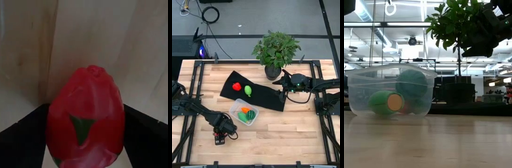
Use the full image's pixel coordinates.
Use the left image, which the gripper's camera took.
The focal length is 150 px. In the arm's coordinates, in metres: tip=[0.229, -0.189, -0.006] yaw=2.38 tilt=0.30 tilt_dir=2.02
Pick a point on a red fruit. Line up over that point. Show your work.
Red fruit: at (85, 116)
Going straight down, the gripper lands at: (83, 111)
Error right in the picture ≈ -0.012 m
Error up in the picture ≈ 0.021 m (measured in the arm's xy plane; from this camera angle, the point appears below the landing spot)
Picture right, in the arm's axes = (cos(yaw), sin(yaw)) = (cos(2.38), sin(2.38)) = (-0.724, 0.690)
Picture up, in the arm's axes = (-sin(yaw), cos(yaw)) = (-0.690, -0.724)
Move = error right * picture right + error up * picture up = -0.012 * (-0.724, 0.690) + 0.021 * (-0.690, -0.724) = (-0.006, -0.023) m
New position = tip + move = (0.229, -0.189) + (-0.006, -0.023) = (0.223, -0.212) m
Length of the move = sqrt((-0.006)^2 + (-0.023)^2) = 0.024 m
Already lined up (within 0.02 m)? 0.024 >= 0.02, so no
